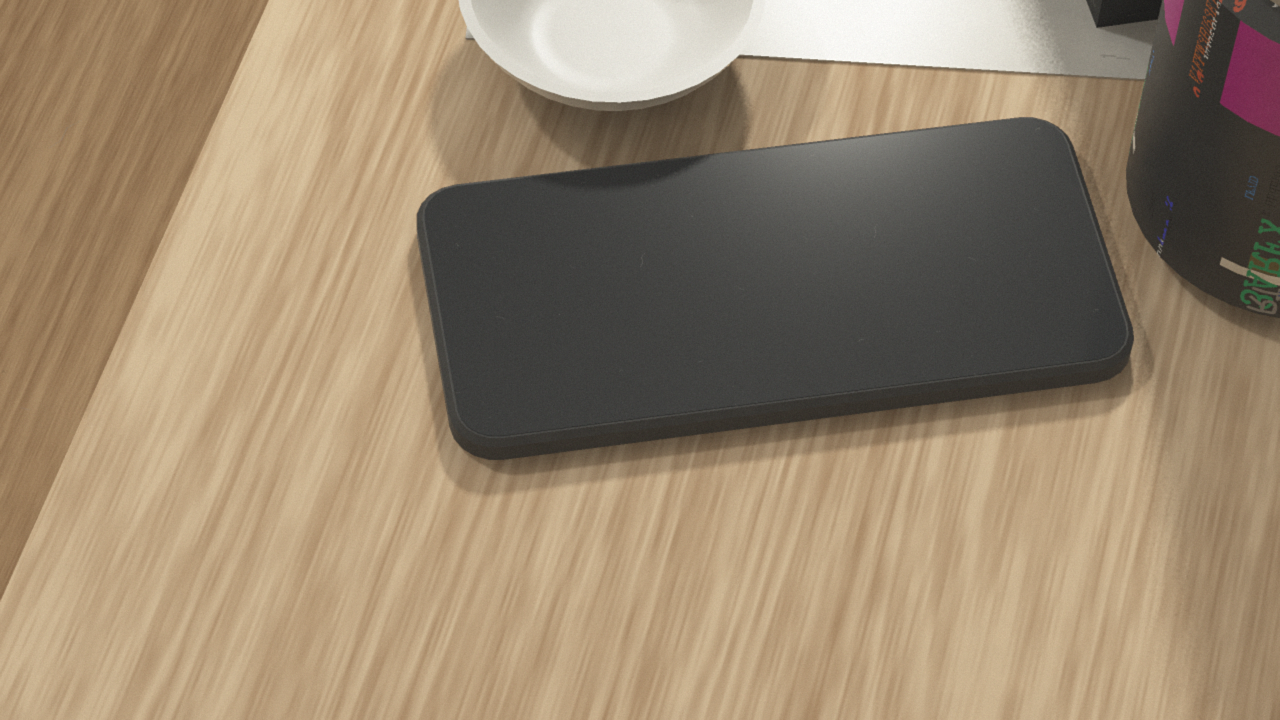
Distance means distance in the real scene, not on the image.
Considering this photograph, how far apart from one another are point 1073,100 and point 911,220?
6.3 centimetres

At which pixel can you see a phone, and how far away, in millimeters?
(767, 287), 770 millimeters

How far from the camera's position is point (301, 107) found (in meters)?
0.810

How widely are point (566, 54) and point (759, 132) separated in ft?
0.170

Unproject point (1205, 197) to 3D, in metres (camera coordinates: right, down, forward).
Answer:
(0.129, -0.037, 0.752)

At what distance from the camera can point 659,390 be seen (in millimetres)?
752

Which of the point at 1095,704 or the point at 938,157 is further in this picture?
the point at 938,157

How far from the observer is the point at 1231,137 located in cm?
73.2

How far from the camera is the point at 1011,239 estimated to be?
780mm

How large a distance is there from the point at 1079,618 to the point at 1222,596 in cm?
3.3

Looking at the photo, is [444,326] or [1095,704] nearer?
[1095,704]

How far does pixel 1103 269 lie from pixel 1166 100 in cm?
4.7

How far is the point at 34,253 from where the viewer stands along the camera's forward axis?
1.708 metres

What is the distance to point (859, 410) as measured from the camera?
756 mm

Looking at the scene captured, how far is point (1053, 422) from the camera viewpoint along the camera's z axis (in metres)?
0.759

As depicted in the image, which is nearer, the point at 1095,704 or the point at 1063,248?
the point at 1095,704

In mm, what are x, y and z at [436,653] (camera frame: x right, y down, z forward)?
(-44, 64, 719)

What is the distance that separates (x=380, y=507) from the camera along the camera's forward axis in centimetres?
74.1
